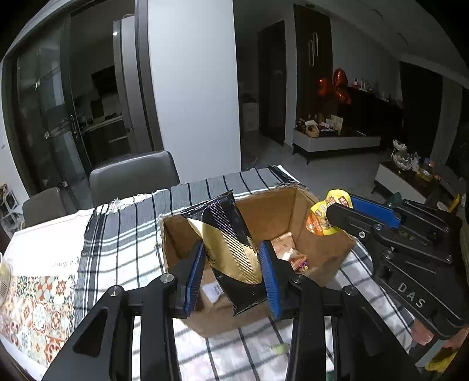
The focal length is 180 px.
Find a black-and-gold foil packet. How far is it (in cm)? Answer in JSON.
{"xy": [217, 220], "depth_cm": 12.1}
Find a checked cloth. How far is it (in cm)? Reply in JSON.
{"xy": [122, 250], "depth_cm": 38.2}
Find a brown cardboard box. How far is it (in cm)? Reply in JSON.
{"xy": [271, 213], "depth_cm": 31.4}
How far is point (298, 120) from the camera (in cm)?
223.2
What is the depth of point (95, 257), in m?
0.357
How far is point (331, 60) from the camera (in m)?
1.708
